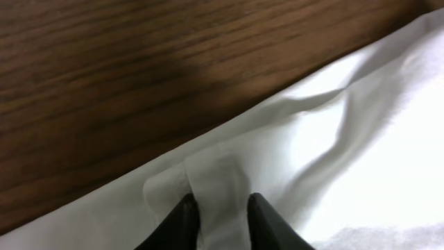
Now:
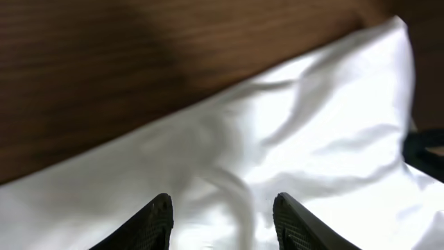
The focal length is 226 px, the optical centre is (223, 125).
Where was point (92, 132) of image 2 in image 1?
[82, 172]
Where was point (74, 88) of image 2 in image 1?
[59, 119]
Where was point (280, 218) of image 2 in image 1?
on the gripper
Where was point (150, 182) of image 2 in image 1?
hidden
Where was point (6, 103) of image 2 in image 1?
out of view
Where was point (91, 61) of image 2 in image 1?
[79, 85]
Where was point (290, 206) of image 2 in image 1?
on the gripper
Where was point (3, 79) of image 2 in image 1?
out of view
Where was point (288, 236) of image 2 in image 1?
on the gripper
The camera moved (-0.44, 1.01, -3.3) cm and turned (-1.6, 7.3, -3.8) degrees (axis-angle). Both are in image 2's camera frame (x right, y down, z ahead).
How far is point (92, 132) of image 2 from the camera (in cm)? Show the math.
Match in image 1: (82, 172)
Lens distortion: small
Without the rotation = (82, 172) rotated by (1.6, -7.3, 3.8) degrees = (36, 158)
Parallax in x = 36 - 92 = -56 px
Pixels from centre = 36 - 223 = -187 px
Depth = (focal length · move right - pixels from centre · move ahead) / parallax = (226 · (-0.44) - (-187) · (-3.3)) / (-56) = (-99.44 - 617.1) / (-56) = -716.54 / (-56) = 12.8 cm
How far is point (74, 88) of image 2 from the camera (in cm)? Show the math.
Match in image 1: (59, 119)
Lens distortion: small
Without the rotation = (59, 119) rotated by (1.6, -7.3, 3.8) degrees = (11, 99)
Parallax in x = 11 - 74 = -63 px
Pixels from centre = 11 - 223 = -212 px
Depth = (focal length · move right - pixels from centre · move ahead) / parallax = (226 · (-0.44) - (-212) · (-3.3)) / (-63) = (-99.44 - 699.6) / (-63) = -799.04 / (-63) = 12.7 cm
